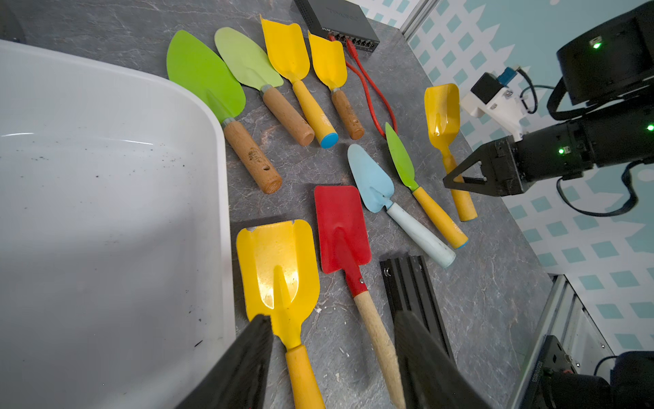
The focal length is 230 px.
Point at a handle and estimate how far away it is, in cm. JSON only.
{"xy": [246, 148], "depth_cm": 22.3}
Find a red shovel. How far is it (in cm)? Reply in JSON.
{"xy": [341, 223], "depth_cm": 26.6}
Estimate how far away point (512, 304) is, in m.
0.39
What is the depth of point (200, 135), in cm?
18.5
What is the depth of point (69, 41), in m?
0.21
